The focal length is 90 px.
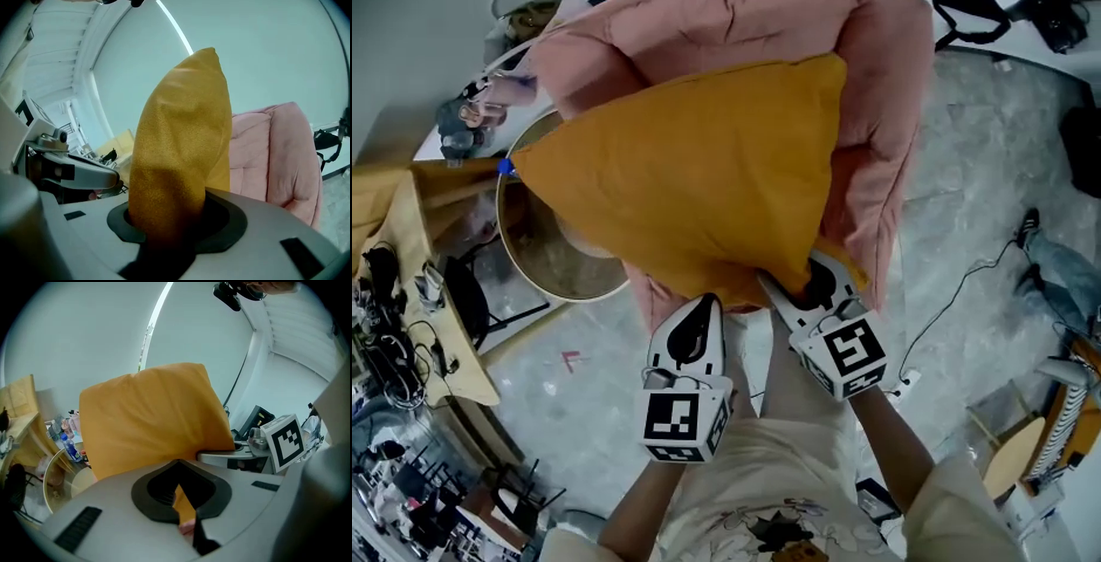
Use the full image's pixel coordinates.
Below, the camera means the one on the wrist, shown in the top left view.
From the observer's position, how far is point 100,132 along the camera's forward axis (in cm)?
140.0

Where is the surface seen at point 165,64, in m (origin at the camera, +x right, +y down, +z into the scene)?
(-0.094, -0.679, 0.688)

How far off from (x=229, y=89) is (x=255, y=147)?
1.610 feet

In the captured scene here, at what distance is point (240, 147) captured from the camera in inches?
12.46

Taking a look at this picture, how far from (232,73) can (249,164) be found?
2.023ft

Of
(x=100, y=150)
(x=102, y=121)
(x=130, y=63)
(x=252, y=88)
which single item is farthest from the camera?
(x=100, y=150)

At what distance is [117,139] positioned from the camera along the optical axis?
1184mm

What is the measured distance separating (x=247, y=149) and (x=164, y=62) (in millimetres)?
915

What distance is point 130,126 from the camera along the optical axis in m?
1.232

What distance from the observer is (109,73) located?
99.7cm

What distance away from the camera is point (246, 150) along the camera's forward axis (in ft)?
0.995

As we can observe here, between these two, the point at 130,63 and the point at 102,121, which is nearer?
the point at 130,63

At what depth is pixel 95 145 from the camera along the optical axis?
5.658 feet

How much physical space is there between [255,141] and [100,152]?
93.27 inches

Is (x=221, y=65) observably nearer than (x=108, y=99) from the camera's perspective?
Yes

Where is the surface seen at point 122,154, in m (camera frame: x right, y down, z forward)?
(-0.669, 0.184, 1.090)

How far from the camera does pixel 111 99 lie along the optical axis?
1.186m

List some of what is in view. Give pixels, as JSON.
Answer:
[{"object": "chair", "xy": [277, 156]}, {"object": "orange fabric", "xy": [181, 143]}]
